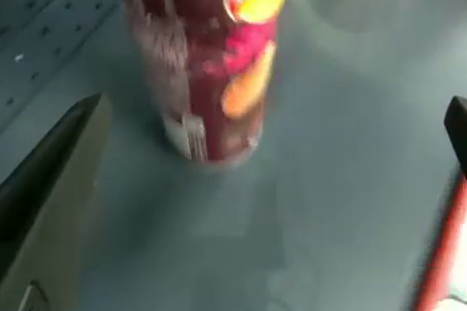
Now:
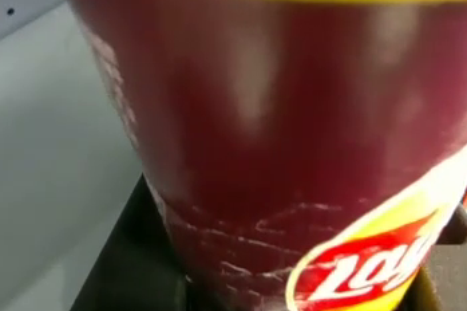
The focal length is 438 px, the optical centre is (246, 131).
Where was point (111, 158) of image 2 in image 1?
hidden
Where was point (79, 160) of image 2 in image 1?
hidden
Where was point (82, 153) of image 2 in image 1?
hidden
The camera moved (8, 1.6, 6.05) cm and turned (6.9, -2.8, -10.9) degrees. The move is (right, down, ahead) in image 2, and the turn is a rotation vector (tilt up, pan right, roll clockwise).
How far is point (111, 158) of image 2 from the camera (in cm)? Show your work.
Match in image 1: hidden, so can't triangulate
Depth ≈ 24.7 cm
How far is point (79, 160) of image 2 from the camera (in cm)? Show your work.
Match in image 1: hidden, so can't triangulate
Depth ≈ 24.5 cm
